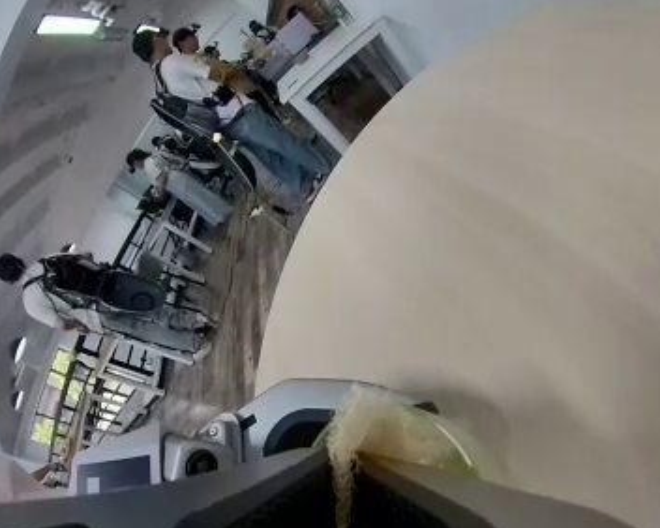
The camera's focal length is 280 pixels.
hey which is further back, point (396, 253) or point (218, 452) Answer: point (396, 253)
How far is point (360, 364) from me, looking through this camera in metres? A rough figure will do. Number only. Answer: 0.26
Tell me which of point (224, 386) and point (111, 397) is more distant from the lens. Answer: point (111, 397)
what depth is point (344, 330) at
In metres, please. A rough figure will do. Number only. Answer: 0.29
